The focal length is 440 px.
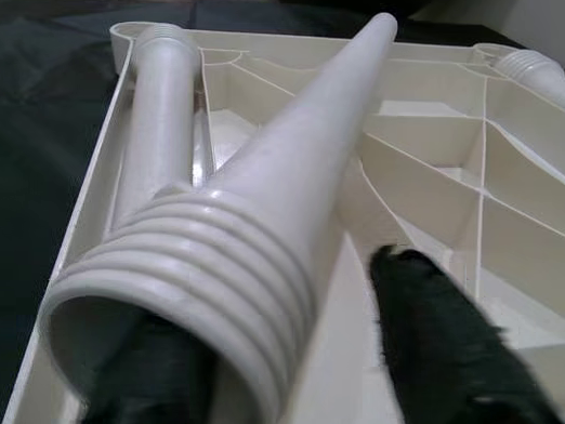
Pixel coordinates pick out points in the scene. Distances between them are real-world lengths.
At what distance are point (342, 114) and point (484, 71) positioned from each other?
28.8 cm

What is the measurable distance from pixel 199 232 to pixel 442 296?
44mm

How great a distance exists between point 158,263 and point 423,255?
0.054m

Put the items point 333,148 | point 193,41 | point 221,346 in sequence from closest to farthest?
point 221,346, point 333,148, point 193,41

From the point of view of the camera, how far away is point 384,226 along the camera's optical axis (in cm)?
19.9

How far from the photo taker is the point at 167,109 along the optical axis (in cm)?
22.7

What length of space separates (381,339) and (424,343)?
17mm

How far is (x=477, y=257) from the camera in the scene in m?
0.189

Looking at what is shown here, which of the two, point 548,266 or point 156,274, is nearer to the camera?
point 156,274

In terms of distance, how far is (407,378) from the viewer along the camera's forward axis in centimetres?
7.7

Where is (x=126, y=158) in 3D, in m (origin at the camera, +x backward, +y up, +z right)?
(-0.202, 0.025, -0.074)

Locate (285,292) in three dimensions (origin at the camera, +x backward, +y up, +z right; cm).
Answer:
(-7.5, -1.4, 0.1)

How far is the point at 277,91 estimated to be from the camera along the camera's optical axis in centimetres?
27.6

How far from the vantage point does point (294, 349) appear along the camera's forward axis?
7.5 cm

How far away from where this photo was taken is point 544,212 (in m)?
0.234

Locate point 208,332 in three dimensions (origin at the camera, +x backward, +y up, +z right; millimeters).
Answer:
(-61, -17, -10)

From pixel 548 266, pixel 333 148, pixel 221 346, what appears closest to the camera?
pixel 221 346

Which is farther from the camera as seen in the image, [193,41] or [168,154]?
[193,41]

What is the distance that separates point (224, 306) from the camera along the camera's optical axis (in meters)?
0.064

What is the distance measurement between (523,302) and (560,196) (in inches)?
2.92

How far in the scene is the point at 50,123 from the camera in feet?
0.952

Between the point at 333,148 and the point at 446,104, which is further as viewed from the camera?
the point at 446,104

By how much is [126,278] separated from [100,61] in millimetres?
401
